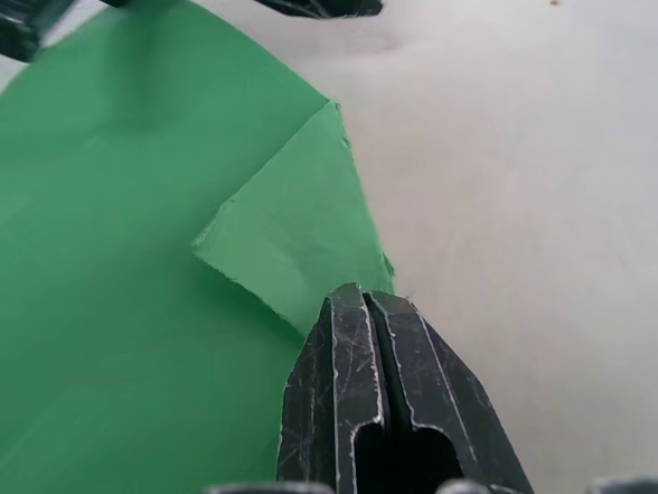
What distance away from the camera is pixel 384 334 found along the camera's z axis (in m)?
0.072

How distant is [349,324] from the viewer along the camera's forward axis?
74 mm

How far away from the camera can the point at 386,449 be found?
0.058m

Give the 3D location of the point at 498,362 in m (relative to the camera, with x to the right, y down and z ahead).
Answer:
(0.042, 0.028, 0.106)

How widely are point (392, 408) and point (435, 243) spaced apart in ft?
0.229

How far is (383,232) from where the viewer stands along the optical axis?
4.85 inches

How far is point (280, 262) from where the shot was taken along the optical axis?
10.8cm

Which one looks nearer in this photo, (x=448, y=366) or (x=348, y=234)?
(x=448, y=366)

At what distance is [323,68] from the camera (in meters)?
0.157

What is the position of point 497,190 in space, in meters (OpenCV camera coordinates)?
(0.051, -0.017, 0.132)

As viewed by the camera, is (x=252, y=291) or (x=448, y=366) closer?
(x=448, y=366)

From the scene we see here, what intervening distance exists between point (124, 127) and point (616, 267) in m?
0.150

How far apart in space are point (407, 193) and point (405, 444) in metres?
0.085

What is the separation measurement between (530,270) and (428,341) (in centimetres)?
6.4

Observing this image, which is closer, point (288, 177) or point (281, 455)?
point (281, 455)

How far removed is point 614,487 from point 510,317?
0.070 m

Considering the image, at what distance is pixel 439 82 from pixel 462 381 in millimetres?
125

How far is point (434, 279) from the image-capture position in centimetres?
11.8

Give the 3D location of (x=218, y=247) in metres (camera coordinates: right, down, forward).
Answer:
(-0.027, 0.000, 0.108)

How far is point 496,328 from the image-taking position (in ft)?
0.363

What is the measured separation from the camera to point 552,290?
0.116 meters
